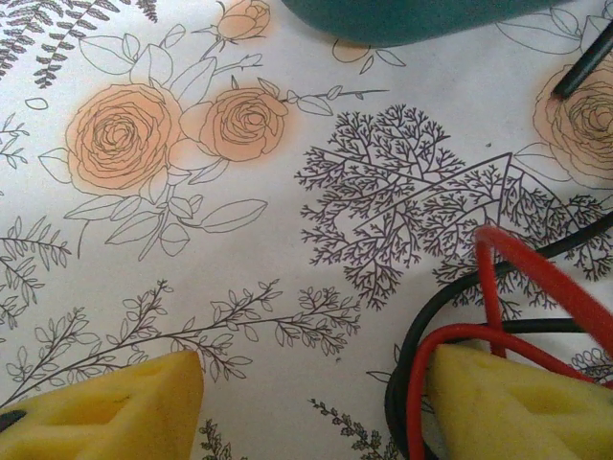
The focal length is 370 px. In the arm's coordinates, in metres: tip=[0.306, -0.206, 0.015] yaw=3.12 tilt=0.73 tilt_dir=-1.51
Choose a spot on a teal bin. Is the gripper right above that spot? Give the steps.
Teal bin: pixel (381, 23)
Spot straight below the gripper: (317, 366)
Offset right in the image ≈ 0.021 m
Offset up in the image ≈ 0.090 m
Image right, in the arm's axes = (cos(yaw), sin(yaw)) = (cos(3.12), sin(3.12)) = (-1.000, 0.022)
Image up, in the arm's axes = (-sin(yaw), cos(yaw)) = (-0.022, -1.000)
Move = offset right × image right + offset up × image up = 0.021 × (-1.000, 0.022) + 0.090 × (-0.022, -1.000) = (-0.023, -0.090) m
Target = tip + move = (0.306, -0.206) + (-0.023, -0.090) = (0.283, -0.296) m
Distance to move = √((-0.023)² + (-0.090)²) = 0.093 m
Lined up (within 0.02 m)? 0.093 ≥ 0.02, so no
